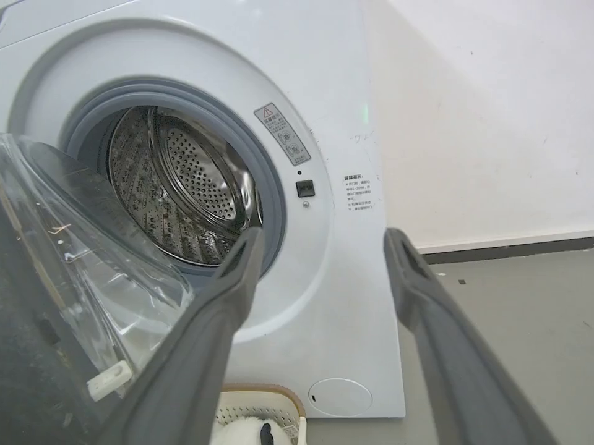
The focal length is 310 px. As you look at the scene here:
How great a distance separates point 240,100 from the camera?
361 mm

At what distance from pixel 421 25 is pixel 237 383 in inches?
34.19

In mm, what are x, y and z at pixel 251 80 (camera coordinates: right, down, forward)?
(-52, -162, 348)

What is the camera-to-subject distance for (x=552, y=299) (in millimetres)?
712

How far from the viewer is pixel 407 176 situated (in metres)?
0.837

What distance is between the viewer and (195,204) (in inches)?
34.03

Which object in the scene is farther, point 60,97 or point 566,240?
point 566,240

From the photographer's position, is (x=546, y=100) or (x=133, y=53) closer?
(x=133, y=53)

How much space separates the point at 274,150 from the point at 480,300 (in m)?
0.714

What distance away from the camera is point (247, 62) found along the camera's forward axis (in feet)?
1.097

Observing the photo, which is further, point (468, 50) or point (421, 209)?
point (421, 209)

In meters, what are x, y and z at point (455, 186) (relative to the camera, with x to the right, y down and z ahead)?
(0.445, -0.100, 0.822)

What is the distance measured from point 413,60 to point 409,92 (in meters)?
0.073

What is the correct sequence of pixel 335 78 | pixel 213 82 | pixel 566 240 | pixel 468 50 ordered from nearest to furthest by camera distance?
pixel 335 78 < pixel 213 82 < pixel 468 50 < pixel 566 240

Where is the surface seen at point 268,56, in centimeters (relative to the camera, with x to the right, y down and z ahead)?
(-3.0, -17.5, 31.9)

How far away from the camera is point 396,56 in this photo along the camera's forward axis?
72.1 cm

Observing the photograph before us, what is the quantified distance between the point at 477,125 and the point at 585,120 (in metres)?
0.262

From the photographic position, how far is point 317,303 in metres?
0.449

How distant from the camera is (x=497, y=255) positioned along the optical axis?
885 millimetres

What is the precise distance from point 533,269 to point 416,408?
56.3cm

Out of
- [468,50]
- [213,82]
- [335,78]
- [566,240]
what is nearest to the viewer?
[335,78]

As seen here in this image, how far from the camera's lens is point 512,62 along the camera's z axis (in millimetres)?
675

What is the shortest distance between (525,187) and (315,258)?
71.0 cm
